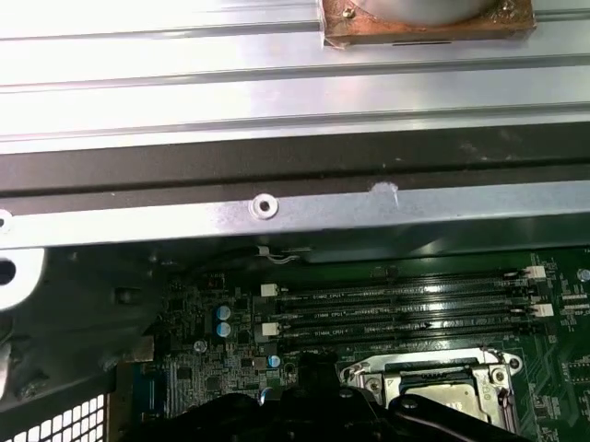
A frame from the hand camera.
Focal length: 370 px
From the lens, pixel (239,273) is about 217 millimetres away.
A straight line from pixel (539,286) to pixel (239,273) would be 169 millimetres long.
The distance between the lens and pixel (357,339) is 208 millimetres.
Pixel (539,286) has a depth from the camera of 199 millimetres.
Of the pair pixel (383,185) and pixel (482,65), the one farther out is pixel (482,65).
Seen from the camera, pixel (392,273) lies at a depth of 216 millimetres.
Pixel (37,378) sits 93 millimetres from the camera.
